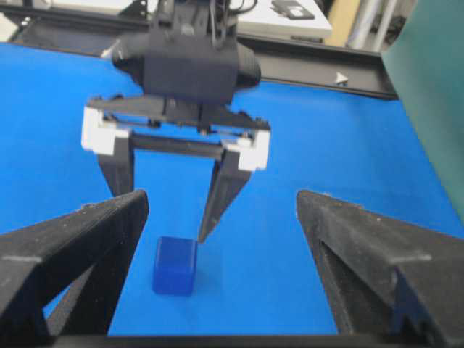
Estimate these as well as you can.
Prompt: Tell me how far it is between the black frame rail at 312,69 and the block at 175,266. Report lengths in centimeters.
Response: 57

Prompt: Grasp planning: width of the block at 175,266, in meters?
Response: 0.04

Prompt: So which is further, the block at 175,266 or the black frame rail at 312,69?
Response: black frame rail

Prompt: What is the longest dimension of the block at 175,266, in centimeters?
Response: 5

